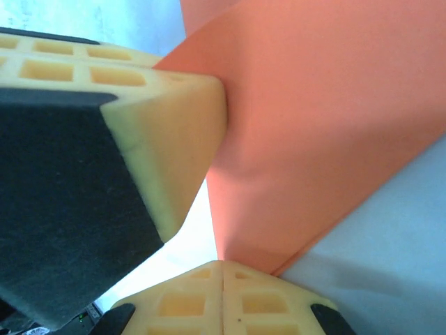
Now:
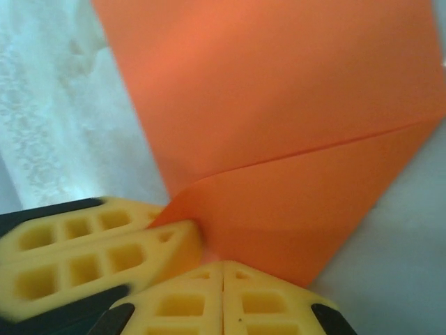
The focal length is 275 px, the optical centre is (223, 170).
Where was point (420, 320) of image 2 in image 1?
out of view
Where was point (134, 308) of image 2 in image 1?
on the gripper
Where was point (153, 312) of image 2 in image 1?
on the gripper
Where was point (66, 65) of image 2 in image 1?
out of view
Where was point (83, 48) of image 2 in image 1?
out of view
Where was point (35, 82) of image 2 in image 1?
out of view
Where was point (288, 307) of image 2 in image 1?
on the gripper
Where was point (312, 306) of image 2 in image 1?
on the gripper
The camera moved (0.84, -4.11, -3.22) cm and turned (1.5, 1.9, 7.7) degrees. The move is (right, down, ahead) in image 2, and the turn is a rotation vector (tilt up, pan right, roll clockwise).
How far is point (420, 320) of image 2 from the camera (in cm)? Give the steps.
Same point in image 1: out of view, so can't triangulate
Depth by eye ≈ 6.0 cm
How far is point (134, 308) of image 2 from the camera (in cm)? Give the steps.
Same point in image 1: it moves with the camera, so can't triangulate
Depth by eye ≈ 6.1 cm
